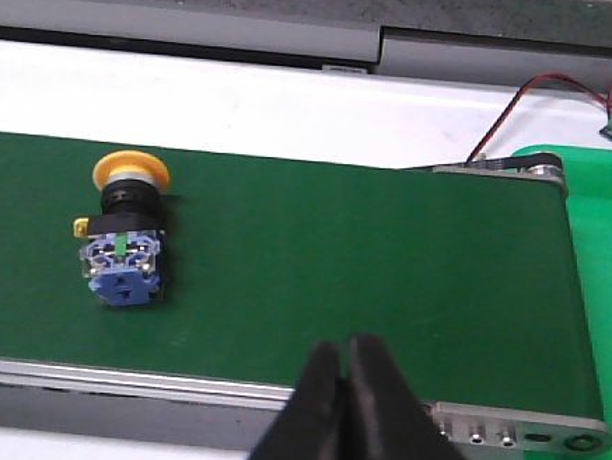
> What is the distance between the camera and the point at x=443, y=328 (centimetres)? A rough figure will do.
33 cm
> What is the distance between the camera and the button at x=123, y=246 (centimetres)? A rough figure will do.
32 cm
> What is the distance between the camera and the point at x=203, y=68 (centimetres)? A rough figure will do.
58 cm
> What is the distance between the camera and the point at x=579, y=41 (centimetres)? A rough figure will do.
51 cm
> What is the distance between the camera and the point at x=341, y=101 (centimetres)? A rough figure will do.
55 cm
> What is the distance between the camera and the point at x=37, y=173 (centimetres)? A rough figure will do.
40 cm
